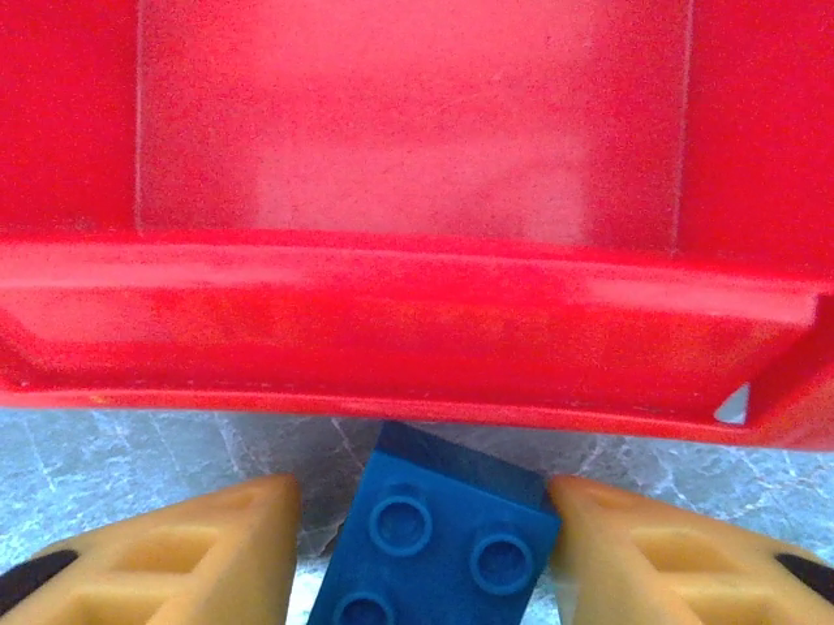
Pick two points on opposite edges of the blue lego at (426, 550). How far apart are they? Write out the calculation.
Real size ~ 3.0 cm
Edges: (347, 520), (532, 590)
Size in pixels = sqrt((532 - 347)**2 + (590 - 520)**2) = 198 px
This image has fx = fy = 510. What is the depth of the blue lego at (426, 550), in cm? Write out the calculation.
Distance from the camera = focal length * real size / size in pixels = 510 * 3.0 / 198 = 7.7 cm
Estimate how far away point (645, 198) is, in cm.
9.2
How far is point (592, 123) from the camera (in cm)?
9.1
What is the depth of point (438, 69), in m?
0.090
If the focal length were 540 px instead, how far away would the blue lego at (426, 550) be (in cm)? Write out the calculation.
Distance from the camera = focal length * real size / size in pixels = 540 * 3.0 / 198 = 8.2 cm
